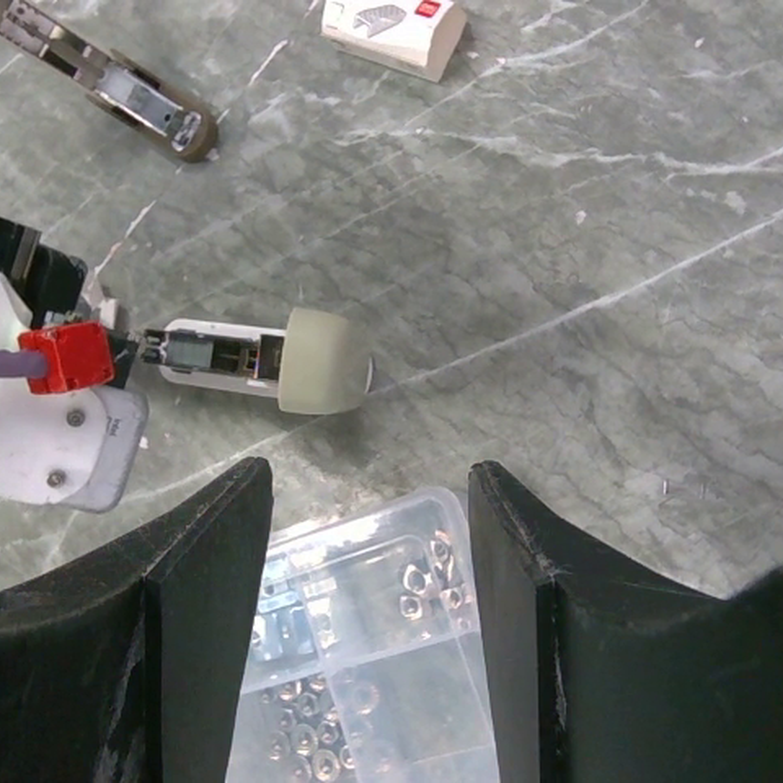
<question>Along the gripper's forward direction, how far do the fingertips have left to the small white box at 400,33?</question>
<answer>20.9 cm</answer>
